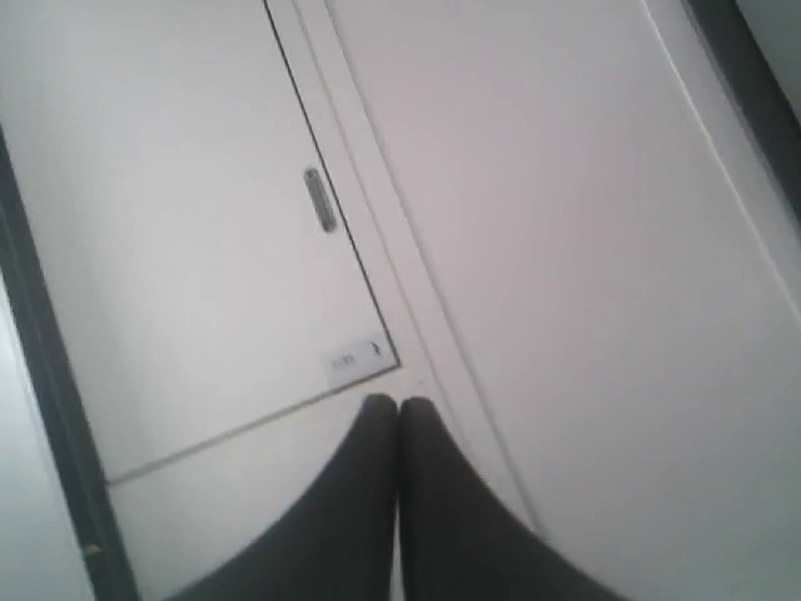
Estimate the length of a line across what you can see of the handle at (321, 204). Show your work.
Actual size ≈ 10.8 cm
Opposite edges: (308, 168), (331, 230)
Size in the image = √((331 − 308)² + (230 − 168)²) = 66 px
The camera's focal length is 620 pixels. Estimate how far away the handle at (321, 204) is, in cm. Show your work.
Distance = focal length × actual size / size in the image = 620 × 10.8 / 66 = 101.5 cm
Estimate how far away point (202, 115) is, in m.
1.031
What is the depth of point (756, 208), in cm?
90.4
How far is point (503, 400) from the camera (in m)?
0.926
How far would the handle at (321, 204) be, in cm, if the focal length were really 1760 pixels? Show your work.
Distance = focal length × actual size / size in the image = 1760 × 10.8 / 66 = 288.0 cm
